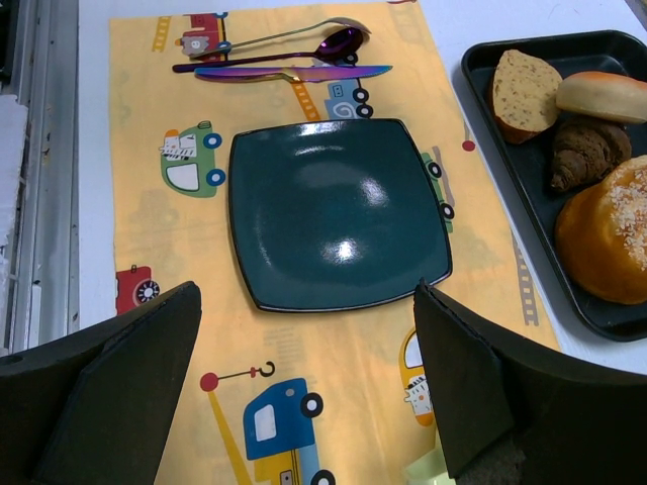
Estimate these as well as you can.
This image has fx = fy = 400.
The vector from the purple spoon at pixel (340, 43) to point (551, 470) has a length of 45.5 cm.
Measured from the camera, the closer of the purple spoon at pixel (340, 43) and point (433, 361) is point (433, 361).
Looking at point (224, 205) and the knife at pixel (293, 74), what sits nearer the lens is point (224, 205).
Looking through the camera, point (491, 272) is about 36.3 cm away.
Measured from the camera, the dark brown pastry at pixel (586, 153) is 38.1 cm away.
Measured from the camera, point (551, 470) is 6.9 cm away.
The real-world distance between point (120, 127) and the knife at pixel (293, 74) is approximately 18.8 cm.
